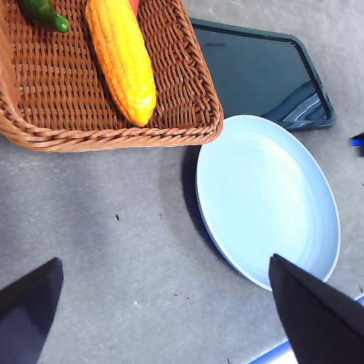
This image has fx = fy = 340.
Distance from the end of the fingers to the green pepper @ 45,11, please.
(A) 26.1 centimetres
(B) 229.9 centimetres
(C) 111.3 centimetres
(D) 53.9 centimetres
(A)

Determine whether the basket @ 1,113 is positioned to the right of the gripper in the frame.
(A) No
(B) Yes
(A)

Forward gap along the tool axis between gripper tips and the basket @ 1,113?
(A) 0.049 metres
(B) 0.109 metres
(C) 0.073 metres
(B)

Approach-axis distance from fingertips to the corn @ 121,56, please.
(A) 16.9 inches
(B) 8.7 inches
(B)

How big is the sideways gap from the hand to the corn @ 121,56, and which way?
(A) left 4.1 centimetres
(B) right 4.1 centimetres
(A)

